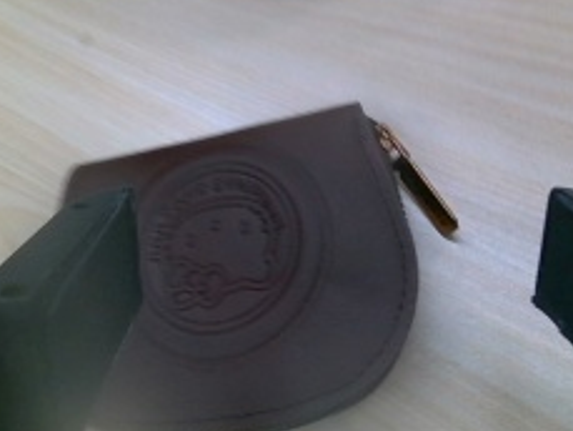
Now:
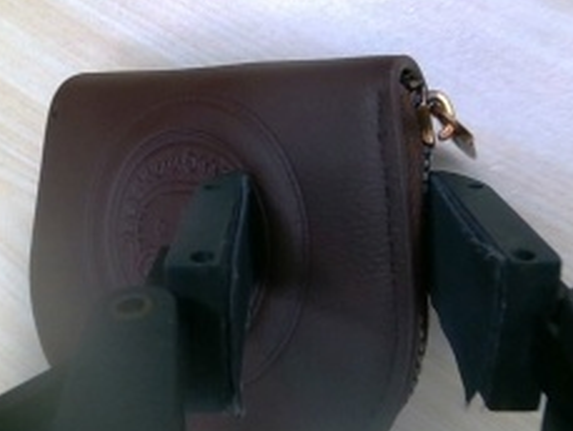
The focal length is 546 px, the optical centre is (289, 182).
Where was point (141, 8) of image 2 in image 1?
[183, 84]
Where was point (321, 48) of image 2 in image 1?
[321, 103]
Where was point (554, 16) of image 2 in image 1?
[498, 72]
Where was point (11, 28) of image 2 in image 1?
[78, 103]
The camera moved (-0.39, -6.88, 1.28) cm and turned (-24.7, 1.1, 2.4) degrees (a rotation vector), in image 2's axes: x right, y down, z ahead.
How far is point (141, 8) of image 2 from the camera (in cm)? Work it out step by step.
Match in image 1: (183, 84)
Lens distortion: small
Without the rotation = (183, 84) rotated by (24.7, -1.1, -2.4) degrees = (139, -193)
Parallax in y = -193 - 8 = -201 px
Pixels from centre = -193 - 182 = -375 px
Depth = (focal length × move down - pixels from centre × move ahead) / parallax = (546 × (-6.88) - (-375) × 1.28) / (-201) = (-3756.48 - (-480)) / (-201) = -3276.48 / (-201) = 16.3 cm
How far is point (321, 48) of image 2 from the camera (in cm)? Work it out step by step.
Match in image 1: (321, 103)
Lens distortion: small
Without the rotation = (321, 103) rotated by (24.7, -1.1, -2.4) degrees = (306, -173)
Parallax in y = -173 - 48 = -221 px
Pixels from centre = -173 - 182 = -355 px
Depth = (focal length × move down - pixels from centre × move ahead) / parallax = (546 × (-6.88) - (-355) × 1.28) / (-221) = (-3756.48 - (-454.4)) / (-221) = -3302.08 / (-221) = 14.9 cm
